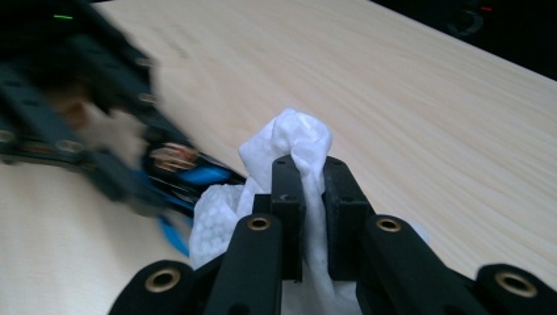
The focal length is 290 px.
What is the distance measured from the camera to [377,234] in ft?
0.204

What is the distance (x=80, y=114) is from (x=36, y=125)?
8.0 cm

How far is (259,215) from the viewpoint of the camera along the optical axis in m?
0.067

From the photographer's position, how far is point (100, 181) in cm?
12.9

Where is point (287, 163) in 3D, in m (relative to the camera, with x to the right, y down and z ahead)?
(0.003, 0.002, 0.088)

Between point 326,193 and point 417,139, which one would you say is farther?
point 417,139

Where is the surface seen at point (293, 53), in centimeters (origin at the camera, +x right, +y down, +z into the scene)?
(1.8, -12.2, 33.5)

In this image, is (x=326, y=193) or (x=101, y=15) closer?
(x=326, y=193)

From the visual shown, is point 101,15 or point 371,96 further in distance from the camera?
point 371,96

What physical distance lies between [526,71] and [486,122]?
14.6 centimetres

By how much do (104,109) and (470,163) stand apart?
0.271 meters

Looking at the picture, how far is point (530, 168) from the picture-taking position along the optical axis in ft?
0.752

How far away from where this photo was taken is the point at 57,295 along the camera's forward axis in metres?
0.145

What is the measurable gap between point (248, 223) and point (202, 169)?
0.079 meters

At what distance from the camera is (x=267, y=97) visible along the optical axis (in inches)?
10.70

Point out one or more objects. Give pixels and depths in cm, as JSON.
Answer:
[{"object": "white wipe", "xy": [289, 141], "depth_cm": 8.9}]

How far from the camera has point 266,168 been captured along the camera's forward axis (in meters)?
0.094

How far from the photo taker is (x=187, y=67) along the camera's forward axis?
30.0cm
